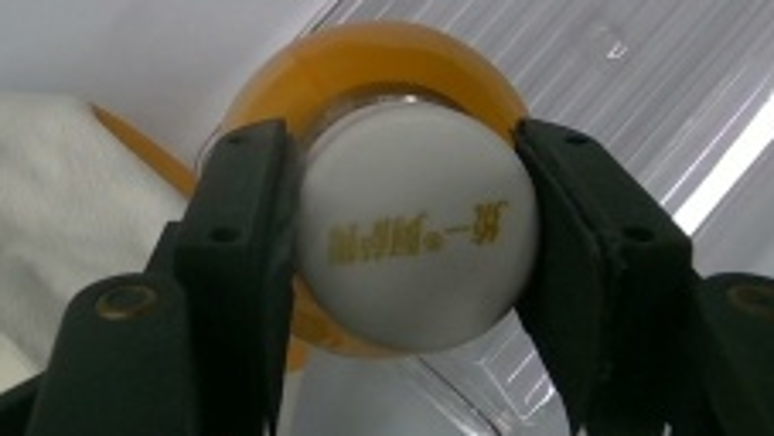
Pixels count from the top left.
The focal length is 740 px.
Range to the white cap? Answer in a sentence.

From the lens, the white cap is about 3.5in away.

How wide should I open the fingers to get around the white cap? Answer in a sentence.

The width across the white cap works out to 1.1in.

